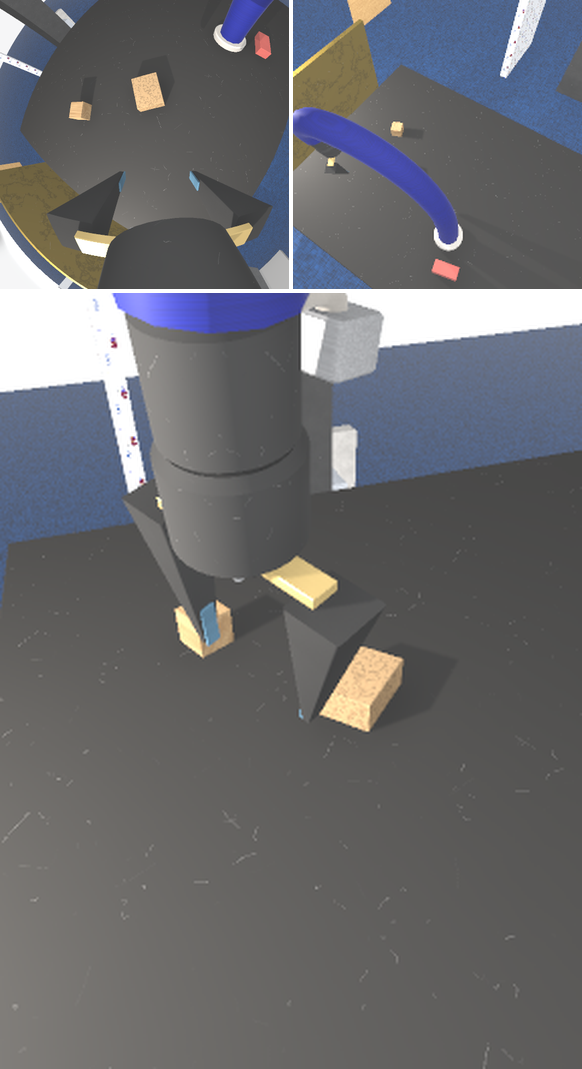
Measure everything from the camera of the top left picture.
### Guess how far the block @ 80,111 is from the lens. [centimeters]
28.5 centimetres

### If I'm looking through this camera, how far away is the box @ 147,92? [centimeters]
26.2 centimetres

### what is the distance from camera to the surface at 89,131 minus the distance to the surface at 235,123
[centimeters]
6.9 centimetres

### How much distance lies between the box @ 147,92 and the block @ 80,111, point to point? [centimeters]
15.6 centimetres

